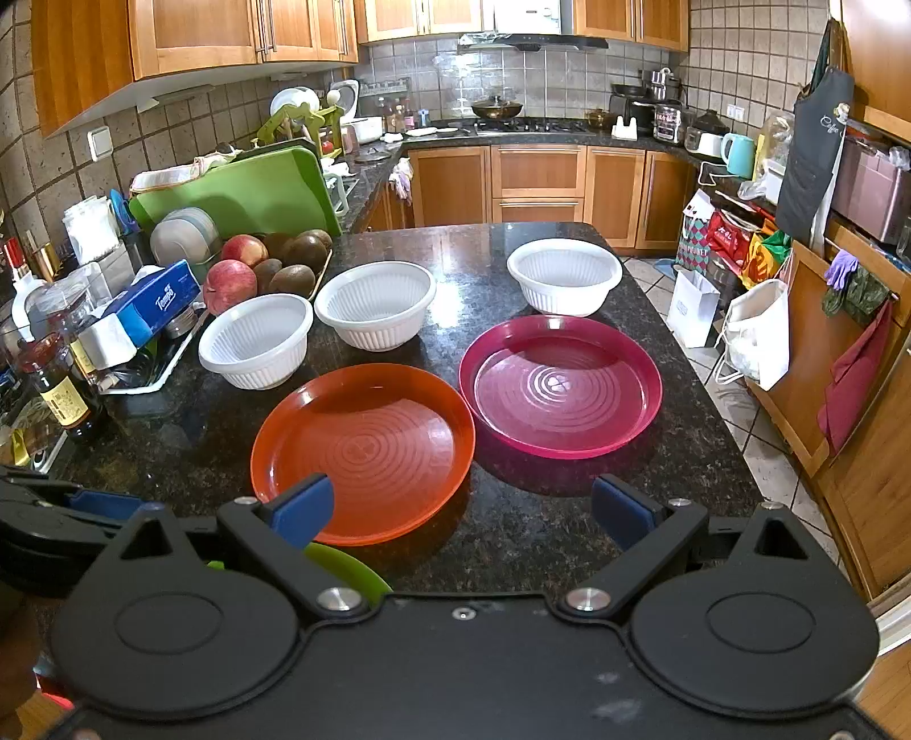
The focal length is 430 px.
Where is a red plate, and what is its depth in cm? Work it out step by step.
Position in the image: (558, 386)
Edge pixels: (459, 381), (661, 393)
Size in the image = √((661 - 459)² + (393 - 381)²) = 202 px
True size ≈ 19.3 cm
Distance from the camera = focal length · true size / size in the image = 430 · 19.3 / 202 = 41.1 cm
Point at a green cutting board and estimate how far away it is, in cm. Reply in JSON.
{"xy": [277, 191], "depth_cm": 66.5}
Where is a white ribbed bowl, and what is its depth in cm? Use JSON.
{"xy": [374, 304], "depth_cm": 50.4}
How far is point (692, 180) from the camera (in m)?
2.398
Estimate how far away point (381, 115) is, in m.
2.498
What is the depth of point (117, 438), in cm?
37.7
